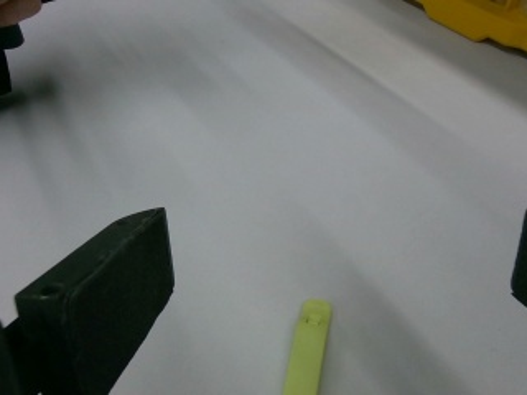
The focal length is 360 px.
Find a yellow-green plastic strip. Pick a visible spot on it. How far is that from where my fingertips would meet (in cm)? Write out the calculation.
Where the fingertips would meet: pixel (337, 218), depth ≈ 11.2 cm
Yellow-green plastic strip: pixel (308, 346), depth ≈ 14.4 cm
Forward = object depth - fingertip depth = 14.4 - 11.2 = 3.2 cm
Right of the fingertips ≈ -0.9 cm
Down from the fingertips ≈ 5.4 cm
Straight-line distance = √(forward² + right² + down²) = √(3.2² + (-0.9)² + 5.4²) = 6.3 cm
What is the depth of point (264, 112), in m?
0.242
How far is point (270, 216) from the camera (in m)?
0.192
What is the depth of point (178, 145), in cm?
23.0
